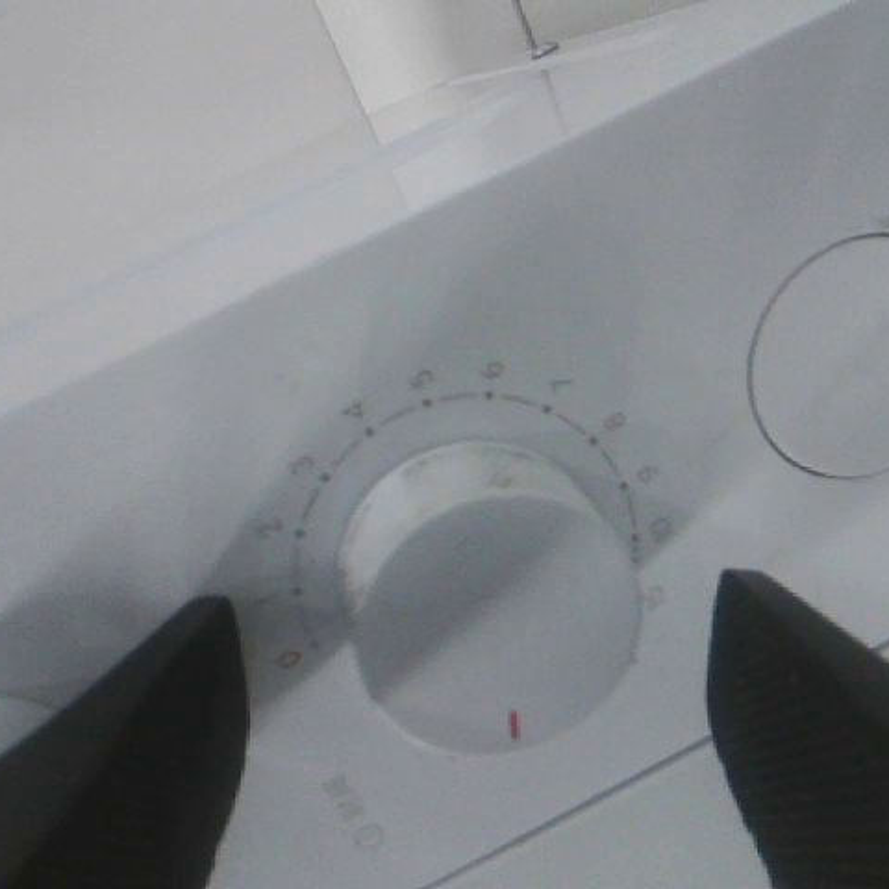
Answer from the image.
**Question:** Someone meant to say 'the left one' of the numbered dial at [489, 593] and the flat round button at [863, 354], as the camera sees them, but said 'the right one' by mistake. Which did they intend, the numbered dial at [489, 593] or the flat round button at [863, 354]?
**Answer:** the numbered dial

**Question:** To keep a tool well away from the flat round button at [863, 354], on which side of the numbered dial at [489, 593] should it wait, left or right in the image?
**Answer:** left

